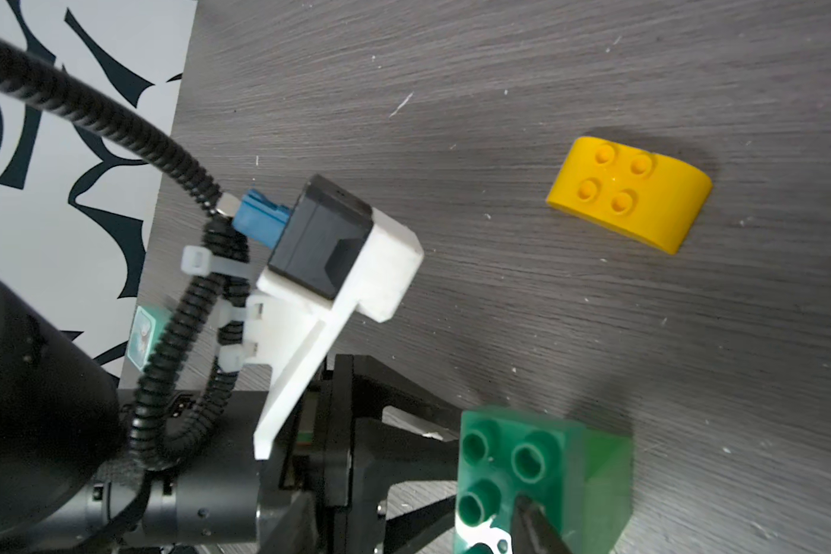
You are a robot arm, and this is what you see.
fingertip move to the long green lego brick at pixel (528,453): 2.9 cm right; 0.0 cm up; 1.6 cm forward.
